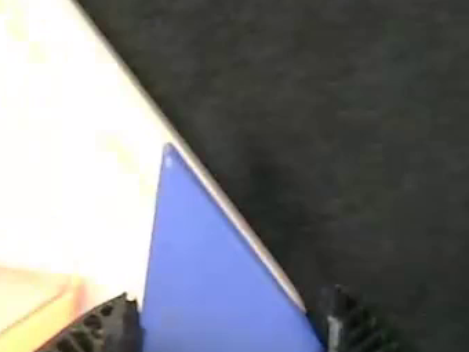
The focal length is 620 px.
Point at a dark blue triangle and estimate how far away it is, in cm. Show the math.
Pixel: (225, 333)
Opposite edges: (142, 312), (314, 335)
Apparent size = sqrt((314 - 142)^2 + (335 - 312)^2) = 174 px
True size ≈ 3.5 cm
Distance = focal length * true size / apparent size = 620 * 3.5 / 174 = 12.5 cm
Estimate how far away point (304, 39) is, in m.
0.129
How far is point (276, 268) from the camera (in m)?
0.145
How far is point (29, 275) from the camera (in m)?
0.139
